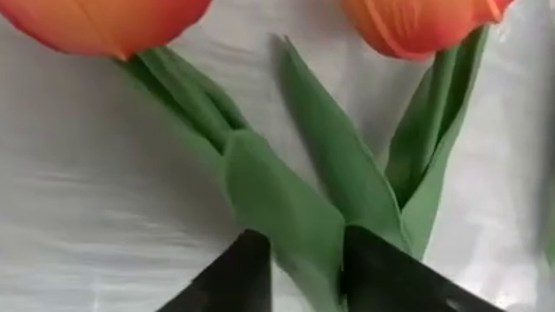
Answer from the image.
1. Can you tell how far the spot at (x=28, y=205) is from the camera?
8.6 centimetres
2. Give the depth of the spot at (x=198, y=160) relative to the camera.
9.6 centimetres
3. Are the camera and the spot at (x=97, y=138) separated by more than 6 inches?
No
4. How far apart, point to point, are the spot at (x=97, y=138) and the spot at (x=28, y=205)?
1.8 centimetres
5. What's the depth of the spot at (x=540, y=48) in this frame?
13.6 centimetres
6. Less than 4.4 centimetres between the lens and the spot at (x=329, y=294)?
No
